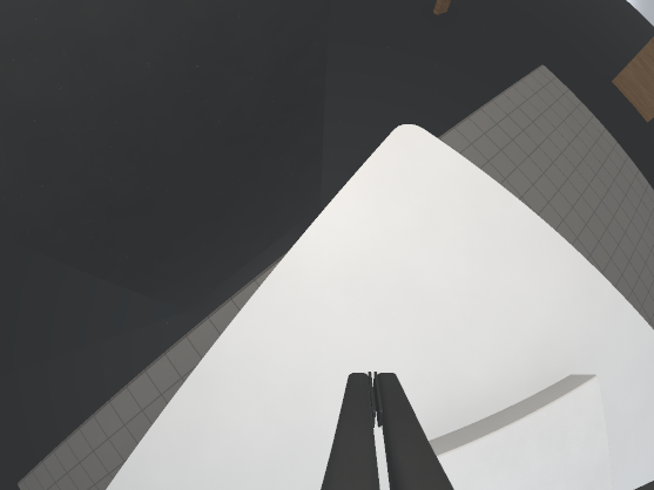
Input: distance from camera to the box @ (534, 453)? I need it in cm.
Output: Approx. 13.3 cm
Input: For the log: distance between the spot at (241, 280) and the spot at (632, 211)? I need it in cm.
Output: Approx. 106.9 cm
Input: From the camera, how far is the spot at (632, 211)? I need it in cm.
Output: Approx. 20.9 cm
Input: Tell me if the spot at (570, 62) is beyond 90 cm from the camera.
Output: Yes
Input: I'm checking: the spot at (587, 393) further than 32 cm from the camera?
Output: No
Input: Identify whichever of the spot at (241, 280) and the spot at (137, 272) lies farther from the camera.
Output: The spot at (241, 280)
